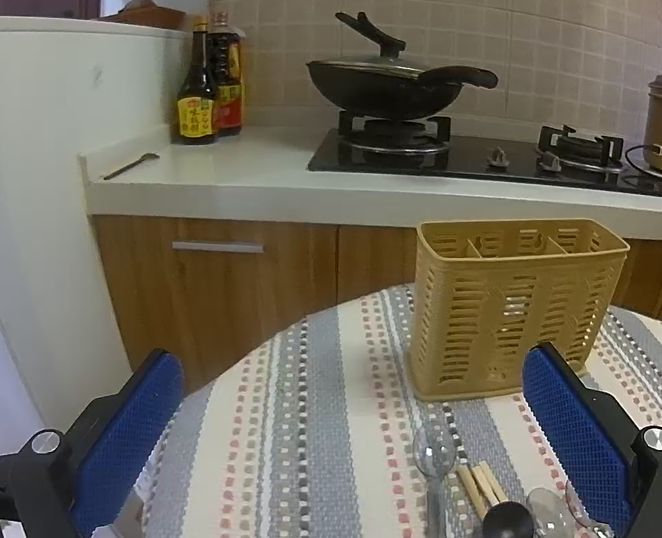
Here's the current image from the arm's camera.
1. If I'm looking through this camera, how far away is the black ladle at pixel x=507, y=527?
~224 mm
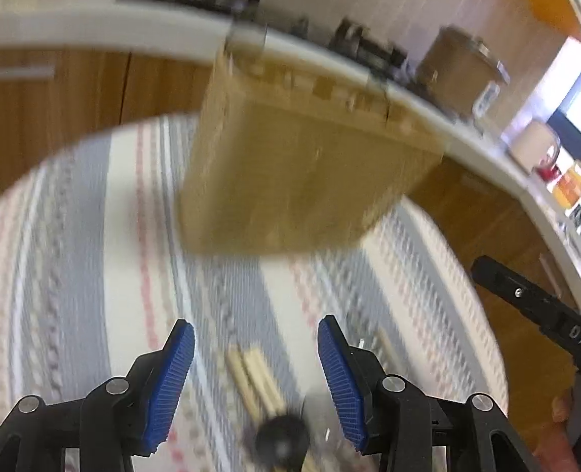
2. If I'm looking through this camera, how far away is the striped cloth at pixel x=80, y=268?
~184 mm
